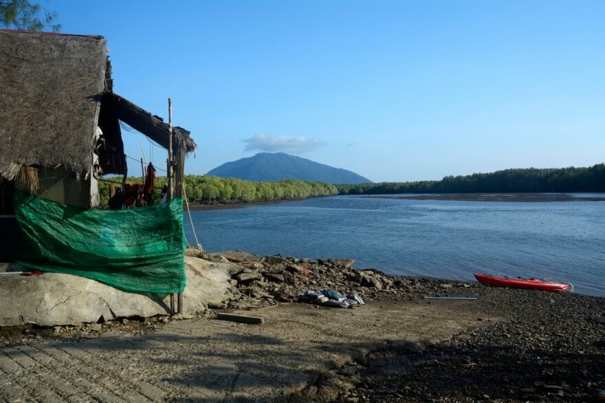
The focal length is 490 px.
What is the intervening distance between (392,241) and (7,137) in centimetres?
2752

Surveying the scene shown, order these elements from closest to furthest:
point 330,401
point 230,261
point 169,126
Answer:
point 330,401 < point 169,126 < point 230,261

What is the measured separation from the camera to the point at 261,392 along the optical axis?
6.29 m

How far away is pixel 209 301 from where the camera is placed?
35.0 ft

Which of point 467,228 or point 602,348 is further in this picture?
point 467,228

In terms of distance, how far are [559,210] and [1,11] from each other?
59010 mm

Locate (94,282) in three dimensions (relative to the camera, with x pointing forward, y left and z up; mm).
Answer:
(9062, 3851, -1496)

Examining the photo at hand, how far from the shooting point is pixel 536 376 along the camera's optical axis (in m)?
7.57

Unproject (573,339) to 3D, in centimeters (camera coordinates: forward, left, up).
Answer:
(1014, -562, -286)

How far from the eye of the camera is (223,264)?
43.1 feet

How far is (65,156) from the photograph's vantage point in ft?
29.0

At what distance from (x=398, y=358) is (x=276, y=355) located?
220 cm

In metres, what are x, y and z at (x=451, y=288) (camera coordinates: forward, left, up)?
(17.89, -5.44, -3.18)

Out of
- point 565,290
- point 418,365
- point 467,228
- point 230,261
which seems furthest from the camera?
point 467,228

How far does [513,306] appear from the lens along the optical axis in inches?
577

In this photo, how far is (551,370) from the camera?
7.86 metres

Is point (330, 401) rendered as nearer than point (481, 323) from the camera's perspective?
Yes

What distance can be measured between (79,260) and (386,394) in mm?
6003

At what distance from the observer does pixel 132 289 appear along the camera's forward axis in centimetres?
938

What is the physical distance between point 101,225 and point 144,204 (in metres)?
2.29

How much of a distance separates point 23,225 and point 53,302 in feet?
5.27

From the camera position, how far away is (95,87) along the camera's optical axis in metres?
10.2

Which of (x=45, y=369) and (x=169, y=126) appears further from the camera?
(x=169, y=126)
